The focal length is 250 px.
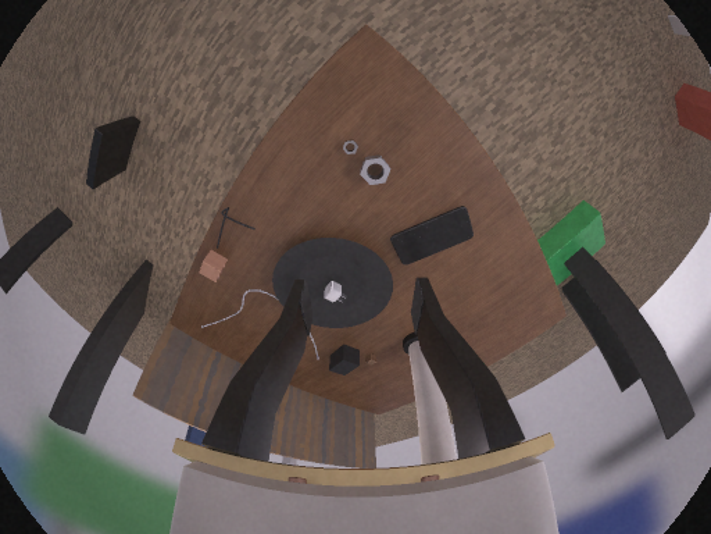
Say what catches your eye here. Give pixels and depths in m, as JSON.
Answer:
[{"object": "plug", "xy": [333, 292], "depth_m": 0.466}, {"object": "block", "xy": [213, 266], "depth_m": 0.424}, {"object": "phone", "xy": [432, 235], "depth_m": 0.422}, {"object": "plate", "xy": [340, 269], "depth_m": 0.472}, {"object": "nut", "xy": [353, 150], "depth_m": 0.334}]

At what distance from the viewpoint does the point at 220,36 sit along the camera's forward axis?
0.753 metres

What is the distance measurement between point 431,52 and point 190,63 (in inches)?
47.73

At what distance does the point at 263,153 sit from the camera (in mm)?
340

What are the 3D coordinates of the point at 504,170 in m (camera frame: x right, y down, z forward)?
(0.859, -0.555, 1.213)

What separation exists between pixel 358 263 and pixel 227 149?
3.803ft

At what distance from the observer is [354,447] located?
82.2 centimetres

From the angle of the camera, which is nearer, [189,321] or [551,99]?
[189,321]

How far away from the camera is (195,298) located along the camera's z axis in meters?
0.531

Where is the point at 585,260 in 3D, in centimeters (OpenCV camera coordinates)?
(156.4, -4.3, 122.6)

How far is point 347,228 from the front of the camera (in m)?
0.424

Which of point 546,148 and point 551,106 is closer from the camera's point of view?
point 551,106

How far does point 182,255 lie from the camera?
1.563m

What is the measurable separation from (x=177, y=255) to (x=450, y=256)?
6.131ft

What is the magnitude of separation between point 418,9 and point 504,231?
1164 millimetres

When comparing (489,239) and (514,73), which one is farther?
(514,73)

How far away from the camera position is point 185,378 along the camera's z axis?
0.573 m

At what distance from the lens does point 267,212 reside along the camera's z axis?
40.2cm
